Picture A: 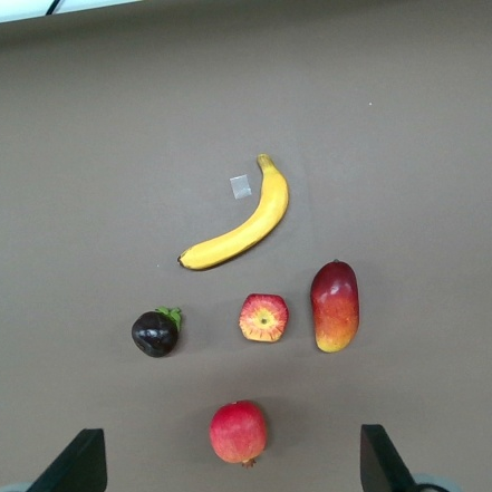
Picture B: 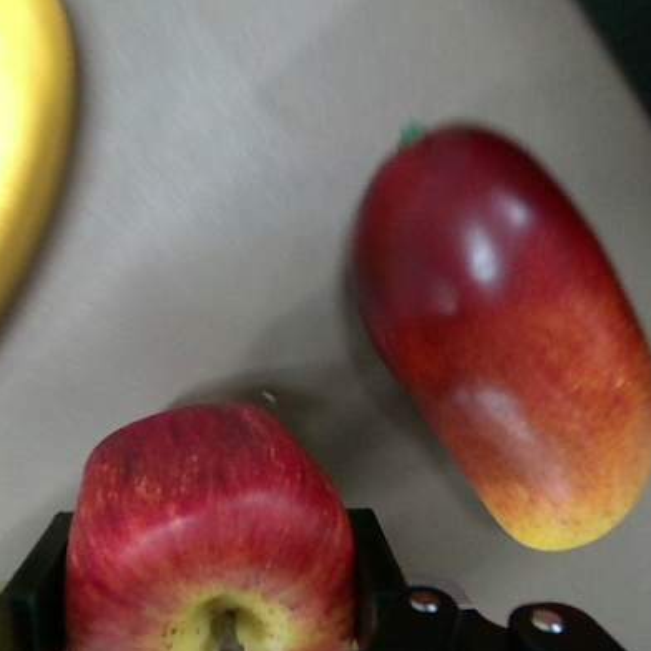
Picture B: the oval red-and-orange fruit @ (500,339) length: 11.1 cm
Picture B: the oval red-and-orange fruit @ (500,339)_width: 5.9 cm
